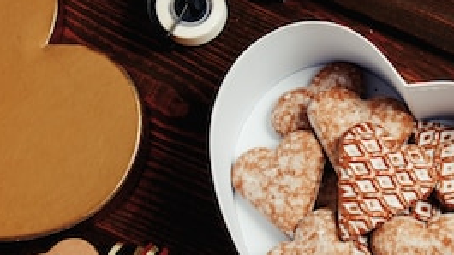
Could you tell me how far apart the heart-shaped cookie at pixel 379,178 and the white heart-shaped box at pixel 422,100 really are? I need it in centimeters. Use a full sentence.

The heart-shaped cookie at pixel 379,178 and the white heart-shaped box at pixel 422,100 are 6.3 cm apart.

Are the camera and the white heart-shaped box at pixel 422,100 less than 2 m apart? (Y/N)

Y

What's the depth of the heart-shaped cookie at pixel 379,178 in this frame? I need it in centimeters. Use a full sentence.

From where the picture was taken, the heart-shaped cookie at pixel 379,178 is about 107.6 cm away.

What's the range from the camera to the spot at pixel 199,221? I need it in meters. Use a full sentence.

Along the camera's viewing axis, the spot at pixel 199,221 is 1.124 m out.

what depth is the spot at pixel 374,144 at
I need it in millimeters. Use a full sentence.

Measured from the camera, the spot at pixel 374,144 is 1078 mm away.

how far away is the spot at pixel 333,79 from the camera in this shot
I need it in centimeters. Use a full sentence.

The spot at pixel 333,79 has a depth from the camera of 111.9 cm.

